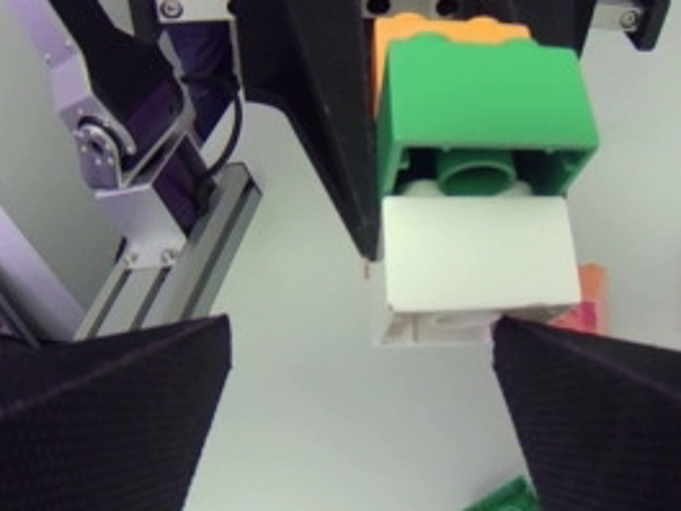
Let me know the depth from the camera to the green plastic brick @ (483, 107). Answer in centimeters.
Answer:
8.3 cm
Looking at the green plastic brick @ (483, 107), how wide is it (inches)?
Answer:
1.3 in
